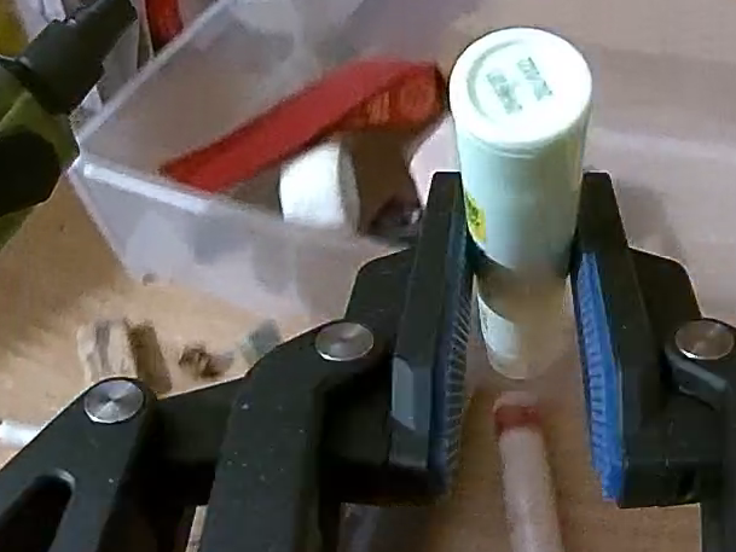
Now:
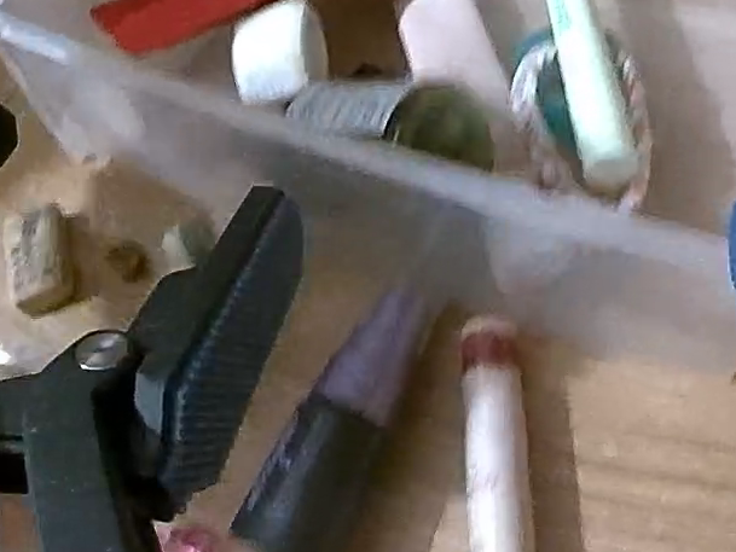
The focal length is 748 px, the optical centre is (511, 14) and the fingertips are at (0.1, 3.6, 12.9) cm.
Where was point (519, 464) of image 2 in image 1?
[548, 506]
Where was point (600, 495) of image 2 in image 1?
[616, 528]
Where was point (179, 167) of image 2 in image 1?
[237, 284]
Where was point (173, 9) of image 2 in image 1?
[226, 151]
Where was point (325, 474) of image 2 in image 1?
[391, 524]
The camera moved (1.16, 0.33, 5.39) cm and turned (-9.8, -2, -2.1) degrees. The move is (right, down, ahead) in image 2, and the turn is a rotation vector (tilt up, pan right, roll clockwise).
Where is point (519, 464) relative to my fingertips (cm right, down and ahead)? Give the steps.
Same point in image 1: (548, 506)
Lens distortion: too large to triangulate
Depth by eye: about 16.0 cm
Right of the camera: about 0.2 cm
Down from the camera: about 11.1 cm
Offset = (right, down, depth) - fingertips = (0.2, 11.1, 16.0) - (0.1, 3.6, 12.9) = (0.1, 7.5, 3.1) cm
Between the fingers? no
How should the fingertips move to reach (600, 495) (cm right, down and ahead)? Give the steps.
Same point in image 1: (616, 528)
Lens distortion: too large to triangulate
Depth by eye: about 16.1 cm
Right of the camera: about 2.3 cm
Down from the camera: about 12.3 cm
Offset = (right, down, depth) - fingertips = (2.3, 12.3, 16.1) - (0.1, 3.6, 12.9) = (2.2, 8.7, 3.2) cm
Between the fingers? no
